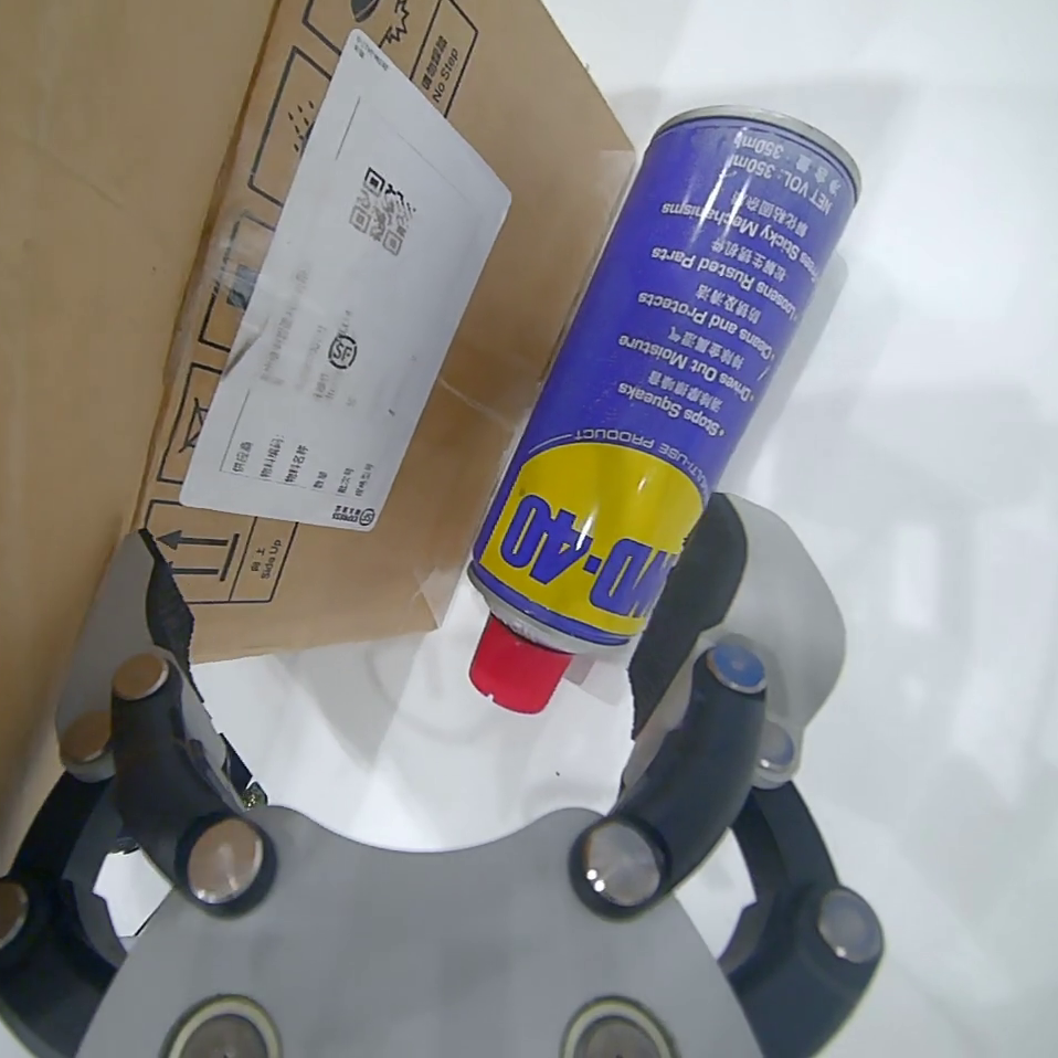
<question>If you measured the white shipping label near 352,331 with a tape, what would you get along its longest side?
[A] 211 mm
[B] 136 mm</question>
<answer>[B] 136 mm</answer>
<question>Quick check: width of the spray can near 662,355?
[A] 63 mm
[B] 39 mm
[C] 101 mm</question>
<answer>[A] 63 mm</answer>
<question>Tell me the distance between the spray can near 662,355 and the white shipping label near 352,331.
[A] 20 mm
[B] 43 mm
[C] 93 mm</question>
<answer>[C] 93 mm</answer>
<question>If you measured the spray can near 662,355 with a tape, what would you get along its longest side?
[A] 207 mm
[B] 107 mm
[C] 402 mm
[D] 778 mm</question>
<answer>[A] 207 mm</answer>
